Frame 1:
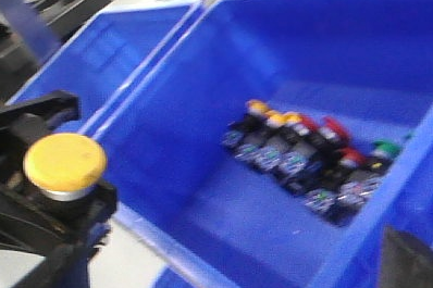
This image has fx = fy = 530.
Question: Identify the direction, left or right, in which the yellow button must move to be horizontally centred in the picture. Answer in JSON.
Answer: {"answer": "right"}

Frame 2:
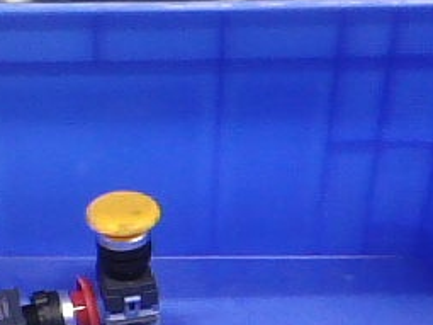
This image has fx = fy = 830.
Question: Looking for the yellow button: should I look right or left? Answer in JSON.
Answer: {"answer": "left"}

